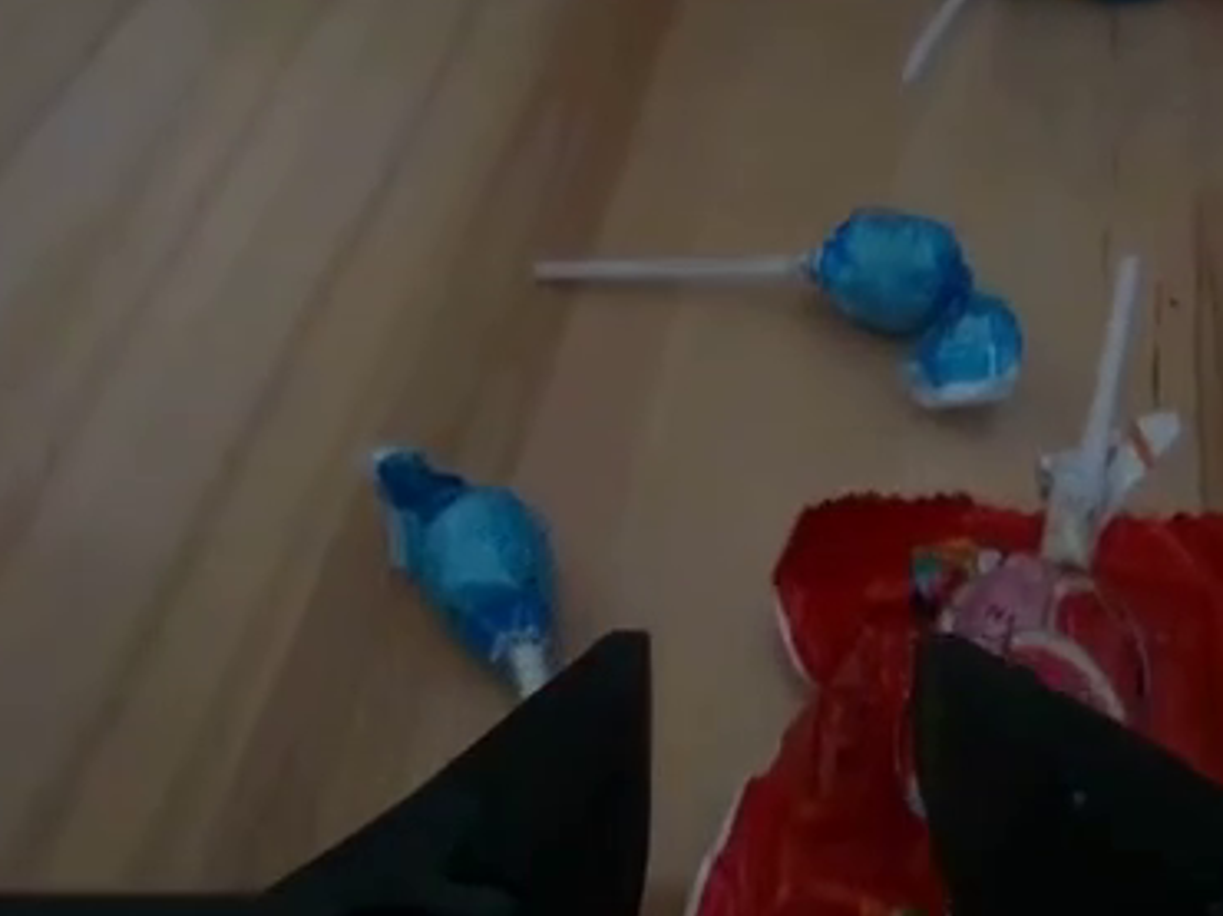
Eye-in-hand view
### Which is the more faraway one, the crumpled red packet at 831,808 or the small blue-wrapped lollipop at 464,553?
the small blue-wrapped lollipop

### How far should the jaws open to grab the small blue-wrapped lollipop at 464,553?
1.9 centimetres

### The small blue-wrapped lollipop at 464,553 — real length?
3.8 centimetres

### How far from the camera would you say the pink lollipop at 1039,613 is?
12.9 centimetres

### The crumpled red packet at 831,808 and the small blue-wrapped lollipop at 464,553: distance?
6.2 centimetres

